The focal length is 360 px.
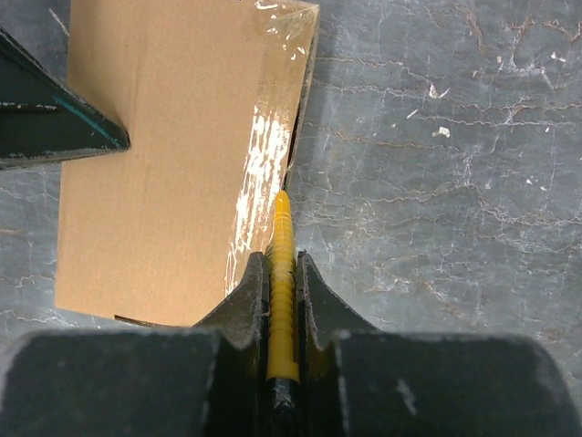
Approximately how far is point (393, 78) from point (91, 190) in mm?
194

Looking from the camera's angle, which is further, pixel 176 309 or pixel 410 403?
pixel 176 309

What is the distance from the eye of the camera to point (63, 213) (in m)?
0.215

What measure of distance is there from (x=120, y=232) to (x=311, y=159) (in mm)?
126

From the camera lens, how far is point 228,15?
196 mm

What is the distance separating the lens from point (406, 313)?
0.249 meters

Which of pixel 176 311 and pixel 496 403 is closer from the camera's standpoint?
pixel 496 403

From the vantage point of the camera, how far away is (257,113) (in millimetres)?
206

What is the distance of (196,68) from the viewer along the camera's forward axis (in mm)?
200

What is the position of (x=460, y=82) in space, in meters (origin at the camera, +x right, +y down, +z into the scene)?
(0.103, -0.083, 0.216)

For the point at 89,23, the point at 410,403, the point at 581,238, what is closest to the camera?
the point at 410,403

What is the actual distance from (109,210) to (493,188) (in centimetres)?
24.0

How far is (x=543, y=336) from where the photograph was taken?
0.816 ft

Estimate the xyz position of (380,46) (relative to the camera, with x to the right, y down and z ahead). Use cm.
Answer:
(5.4, -10.3, 21.4)

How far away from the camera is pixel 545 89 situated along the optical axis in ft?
0.706

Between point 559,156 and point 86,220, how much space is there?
29.6 cm

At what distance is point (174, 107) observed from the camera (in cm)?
20.3

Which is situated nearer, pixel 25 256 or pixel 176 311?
pixel 176 311

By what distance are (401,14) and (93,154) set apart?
0.193 meters

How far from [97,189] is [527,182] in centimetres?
26.7

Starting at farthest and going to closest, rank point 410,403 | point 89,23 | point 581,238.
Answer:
point 581,238 → point 89,23 → point 410,403

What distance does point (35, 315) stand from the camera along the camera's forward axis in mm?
262

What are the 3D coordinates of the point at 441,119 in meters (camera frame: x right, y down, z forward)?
(0.094, -0.062, 0.221)
